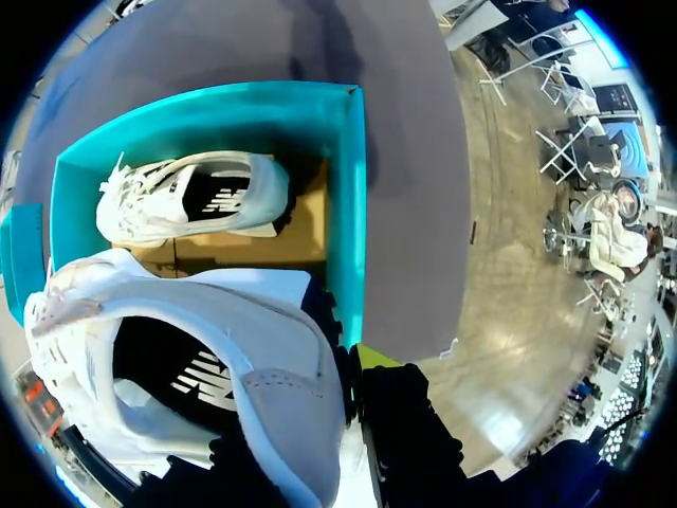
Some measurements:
- Euclidean distance pixel (374, 142) to pixel (420, 97) (centimeters): 12.9
- range to pixel (509, 269) (centimeters): 134.2
- distance camera to pixel (420, 97) (centimeters): 27.4
- pixel (396, 105) depth from viewpoint (centimeters): 27.1
- more distant: pixel (374, 142) or pixel (479, 323): pixel (479, 323)
- nearest to cam (pixel (405, 296)|pixel (478, 268)): pixel (405, 296)
- line length pixel (479, 323) to pixel (396, 105) (centimeters): 162.7
